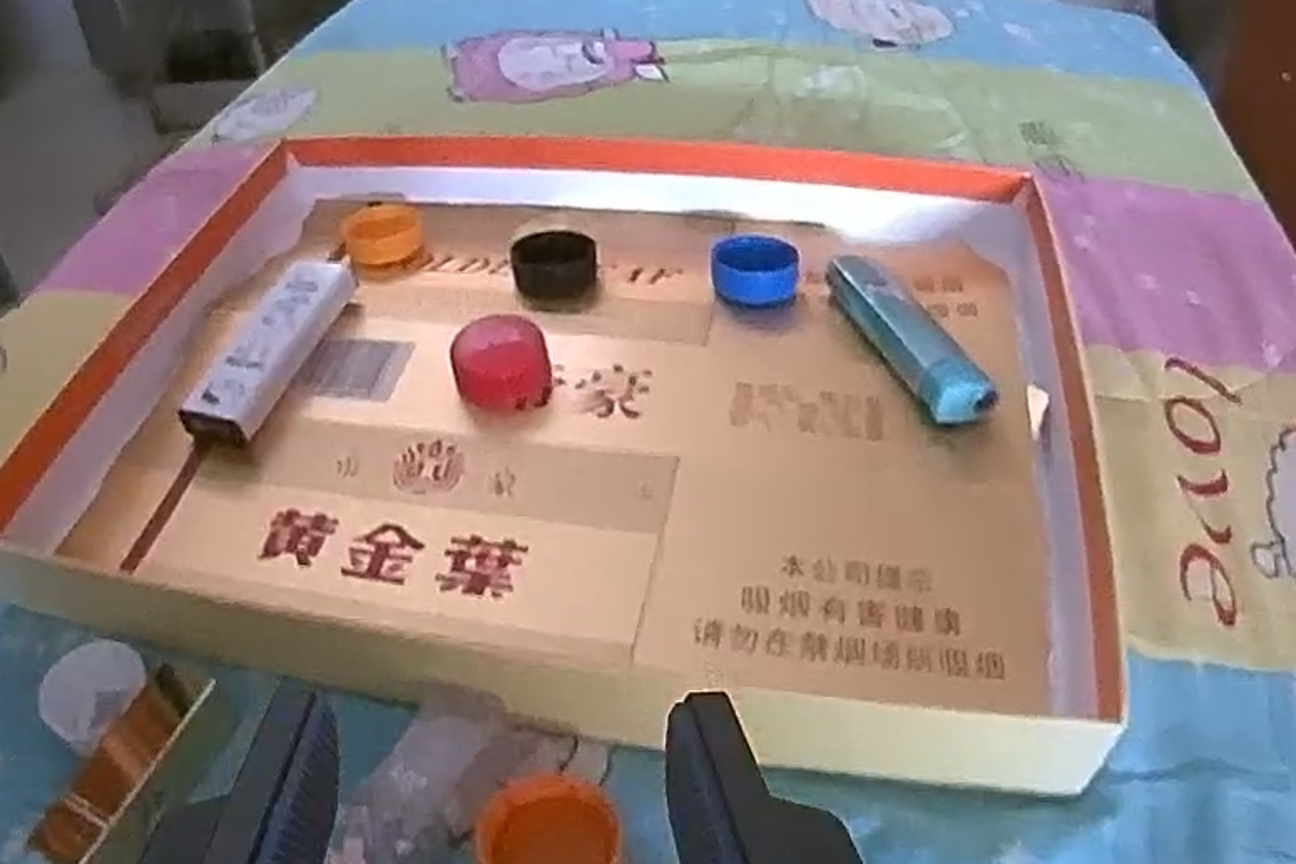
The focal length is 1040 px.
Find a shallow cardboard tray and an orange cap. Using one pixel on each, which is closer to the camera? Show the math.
Shallow cardboard tray: pixel (1081, 477), depth ~ 23.8 cm
Orange cap: pixel (551, 843), depth ~ 20.5 cm
Compare the depths: 20.5 < 23.8
Closer to the camera: orange cap
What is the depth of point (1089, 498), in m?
0.228
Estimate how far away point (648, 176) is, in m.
0.376
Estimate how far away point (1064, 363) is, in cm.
26.9
